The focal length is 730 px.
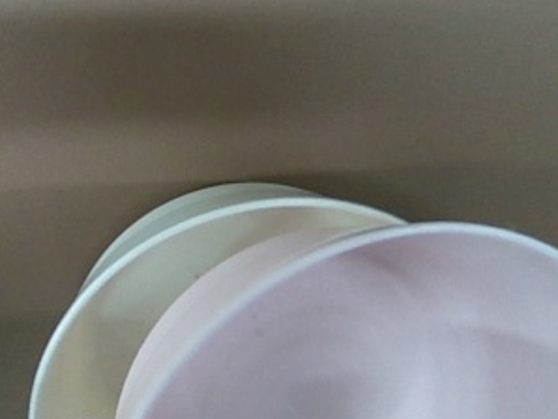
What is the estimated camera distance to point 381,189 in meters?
0.22

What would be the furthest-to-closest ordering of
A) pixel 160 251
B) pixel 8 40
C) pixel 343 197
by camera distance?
1. pixel 343 197
2. pixel 160 251
3. pixel 8 40

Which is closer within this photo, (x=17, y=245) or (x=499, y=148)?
(x=17, y=245)

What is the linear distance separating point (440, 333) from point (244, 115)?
0.261 feet

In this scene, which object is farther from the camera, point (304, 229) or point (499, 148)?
point (499, 148)

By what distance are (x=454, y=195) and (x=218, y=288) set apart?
0.09m

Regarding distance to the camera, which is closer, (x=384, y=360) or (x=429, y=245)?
(x=429, y=245)

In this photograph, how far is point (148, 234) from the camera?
19.8 centimetres

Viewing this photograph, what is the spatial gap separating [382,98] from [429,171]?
0.03m

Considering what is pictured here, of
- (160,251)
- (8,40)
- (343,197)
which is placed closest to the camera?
(8,40)

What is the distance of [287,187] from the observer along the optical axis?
21.2 cm

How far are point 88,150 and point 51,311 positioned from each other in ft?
0.17

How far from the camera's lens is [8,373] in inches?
8.46

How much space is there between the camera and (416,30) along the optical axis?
20.6 cm

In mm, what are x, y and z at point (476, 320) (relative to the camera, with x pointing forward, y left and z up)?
(198, -50, -29)

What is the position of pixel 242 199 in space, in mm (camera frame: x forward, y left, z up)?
(202, 11, 3)

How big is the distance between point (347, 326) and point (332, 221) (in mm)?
29

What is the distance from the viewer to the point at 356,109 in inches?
8.28

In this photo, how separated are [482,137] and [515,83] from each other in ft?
0.06

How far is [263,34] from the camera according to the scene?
19.5cm

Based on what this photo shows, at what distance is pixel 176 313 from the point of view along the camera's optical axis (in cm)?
17.7

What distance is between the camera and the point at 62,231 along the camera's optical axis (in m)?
0.20

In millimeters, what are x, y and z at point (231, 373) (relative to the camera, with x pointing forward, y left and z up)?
(199, 13, -45)
